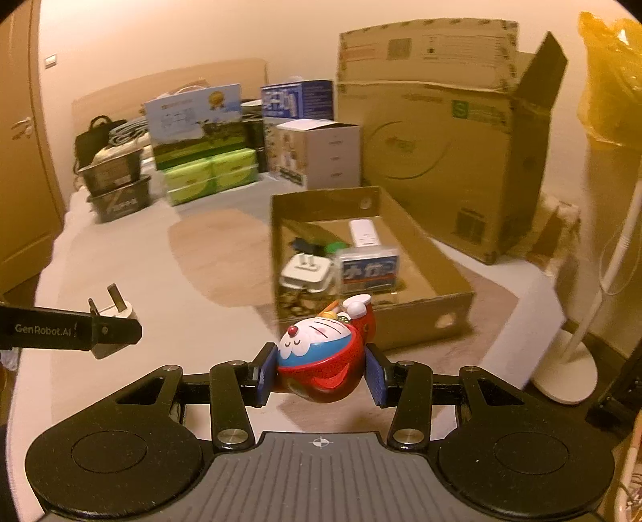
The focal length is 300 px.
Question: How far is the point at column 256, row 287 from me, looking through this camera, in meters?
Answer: 0.421 meters.

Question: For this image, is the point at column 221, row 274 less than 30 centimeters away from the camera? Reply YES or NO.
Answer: NO.

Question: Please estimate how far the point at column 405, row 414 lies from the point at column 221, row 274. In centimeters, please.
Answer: 42.4 centimeters.

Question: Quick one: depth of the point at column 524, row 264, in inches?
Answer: 17.2 inches.

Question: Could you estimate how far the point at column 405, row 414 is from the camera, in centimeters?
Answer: 6.6 centimeters.

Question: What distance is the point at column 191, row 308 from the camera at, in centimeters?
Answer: 38.7 centimeters.

